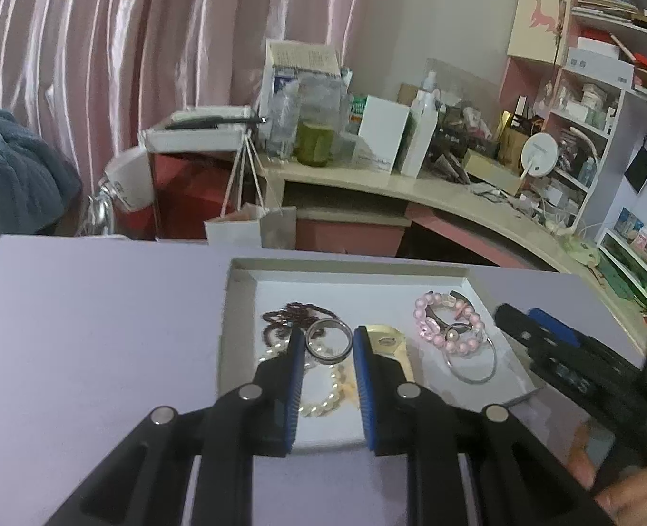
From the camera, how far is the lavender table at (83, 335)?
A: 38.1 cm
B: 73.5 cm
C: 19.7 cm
C
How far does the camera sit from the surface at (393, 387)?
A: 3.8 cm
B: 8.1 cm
B
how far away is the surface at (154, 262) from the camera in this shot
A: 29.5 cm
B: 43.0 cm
A
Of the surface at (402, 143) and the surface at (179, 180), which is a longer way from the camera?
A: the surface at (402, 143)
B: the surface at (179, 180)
A
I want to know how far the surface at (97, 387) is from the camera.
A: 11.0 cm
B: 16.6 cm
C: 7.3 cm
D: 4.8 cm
B
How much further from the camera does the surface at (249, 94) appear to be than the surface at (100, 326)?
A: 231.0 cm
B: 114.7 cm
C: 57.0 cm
C
